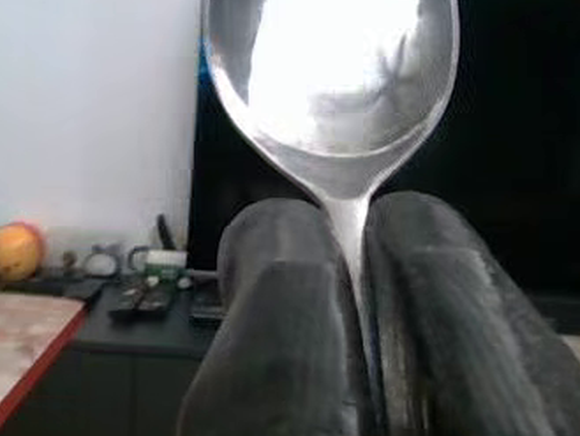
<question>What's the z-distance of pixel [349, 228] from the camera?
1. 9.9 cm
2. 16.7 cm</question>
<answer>1</answer>
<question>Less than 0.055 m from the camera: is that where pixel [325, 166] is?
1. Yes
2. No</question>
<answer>2</answer>
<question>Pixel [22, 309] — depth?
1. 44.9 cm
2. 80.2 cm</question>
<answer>2</answer>
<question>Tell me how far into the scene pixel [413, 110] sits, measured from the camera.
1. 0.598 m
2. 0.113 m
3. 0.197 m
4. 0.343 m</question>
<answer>2</answer>
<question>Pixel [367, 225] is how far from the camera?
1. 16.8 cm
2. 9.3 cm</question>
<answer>2</answer>
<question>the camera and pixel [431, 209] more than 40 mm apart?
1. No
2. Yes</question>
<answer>2</answer>
